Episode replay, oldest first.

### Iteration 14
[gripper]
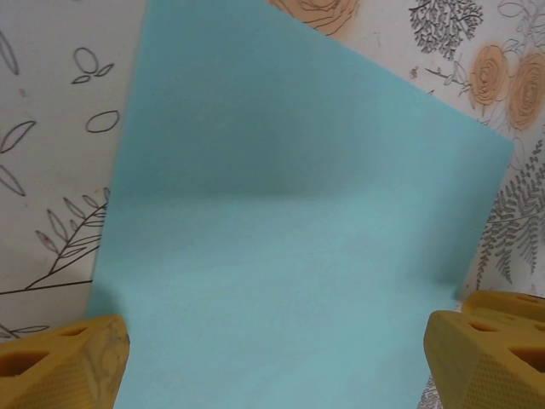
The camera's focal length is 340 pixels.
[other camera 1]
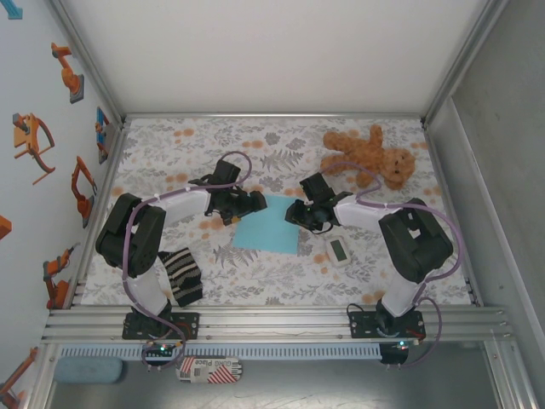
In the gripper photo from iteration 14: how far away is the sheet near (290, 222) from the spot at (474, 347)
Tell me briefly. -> 6.5 cm or so.
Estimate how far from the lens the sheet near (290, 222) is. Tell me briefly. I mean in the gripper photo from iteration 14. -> Depth: 12.0 cm.

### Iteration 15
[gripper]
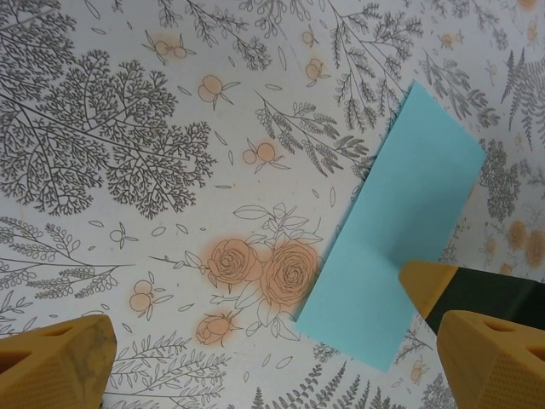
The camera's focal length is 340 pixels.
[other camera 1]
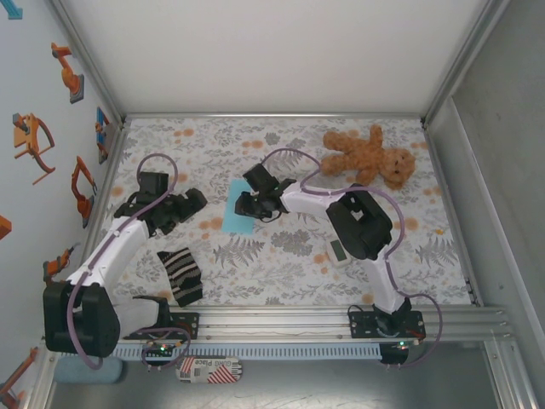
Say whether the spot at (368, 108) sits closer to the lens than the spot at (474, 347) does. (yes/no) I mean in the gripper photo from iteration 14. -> No.
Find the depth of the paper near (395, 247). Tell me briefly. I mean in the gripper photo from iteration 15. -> 25.0 cm from the camera.
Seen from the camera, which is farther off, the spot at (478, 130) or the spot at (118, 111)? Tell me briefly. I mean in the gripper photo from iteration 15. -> The spot at (478, 130), it's more distant.
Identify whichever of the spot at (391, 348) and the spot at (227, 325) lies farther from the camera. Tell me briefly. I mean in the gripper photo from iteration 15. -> It would be the spot at (391, 348).
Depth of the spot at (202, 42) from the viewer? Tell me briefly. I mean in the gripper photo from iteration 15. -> 17.8 cm, roughly.
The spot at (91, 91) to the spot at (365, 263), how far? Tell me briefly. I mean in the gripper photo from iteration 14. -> 12.0 cm
